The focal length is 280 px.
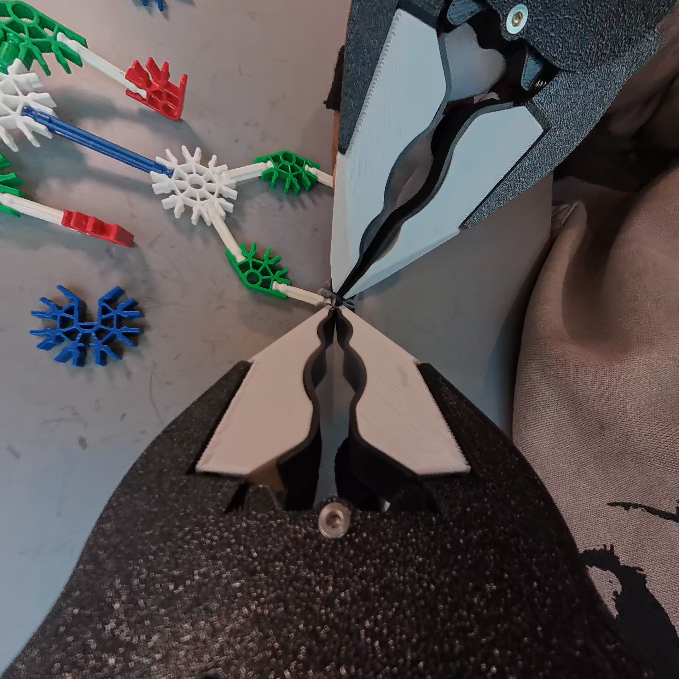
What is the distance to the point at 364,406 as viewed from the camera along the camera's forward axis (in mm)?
81

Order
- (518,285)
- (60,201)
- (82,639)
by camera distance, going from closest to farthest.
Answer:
(82,639)
(60,201)
(518,285)

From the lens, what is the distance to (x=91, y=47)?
14.4 cm

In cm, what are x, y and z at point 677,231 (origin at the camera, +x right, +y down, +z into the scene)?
(20.0, -6.4, 16.8)

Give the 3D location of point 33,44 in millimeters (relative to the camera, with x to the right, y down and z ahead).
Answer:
(-127, -122, 118)

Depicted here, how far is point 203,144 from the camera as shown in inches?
6.12

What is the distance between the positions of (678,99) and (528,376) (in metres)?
0.264

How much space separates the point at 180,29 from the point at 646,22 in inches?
8.33

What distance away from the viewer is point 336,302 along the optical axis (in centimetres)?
15.9

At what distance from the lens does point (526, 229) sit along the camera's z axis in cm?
23.2

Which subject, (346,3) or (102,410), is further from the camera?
(346,3)

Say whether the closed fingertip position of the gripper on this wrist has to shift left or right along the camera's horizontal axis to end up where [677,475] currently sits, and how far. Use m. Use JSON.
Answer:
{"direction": "right", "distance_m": 0.141}

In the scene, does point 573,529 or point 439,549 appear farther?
point 573,529

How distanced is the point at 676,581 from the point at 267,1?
37.6cm

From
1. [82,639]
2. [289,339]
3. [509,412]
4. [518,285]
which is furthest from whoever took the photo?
[518,285]

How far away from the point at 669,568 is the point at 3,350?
29.5cm

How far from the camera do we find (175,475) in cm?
6.3

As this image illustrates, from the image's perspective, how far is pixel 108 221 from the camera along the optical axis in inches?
5.32

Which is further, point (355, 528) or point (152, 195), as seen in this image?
point (152, 195)

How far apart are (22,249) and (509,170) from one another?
0.667 feet

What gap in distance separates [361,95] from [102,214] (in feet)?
0.419

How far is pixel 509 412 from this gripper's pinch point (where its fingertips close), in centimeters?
14.2

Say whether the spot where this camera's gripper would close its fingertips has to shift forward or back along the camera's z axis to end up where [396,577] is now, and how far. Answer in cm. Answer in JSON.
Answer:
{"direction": "back", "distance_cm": 10.8}

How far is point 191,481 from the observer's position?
6.2 centimetres

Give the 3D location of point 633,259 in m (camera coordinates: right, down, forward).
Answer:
(0.181, -0.050, 0.176)

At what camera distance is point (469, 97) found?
127 mm

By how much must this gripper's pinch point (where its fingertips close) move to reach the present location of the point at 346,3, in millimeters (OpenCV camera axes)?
(5, -226, 51)
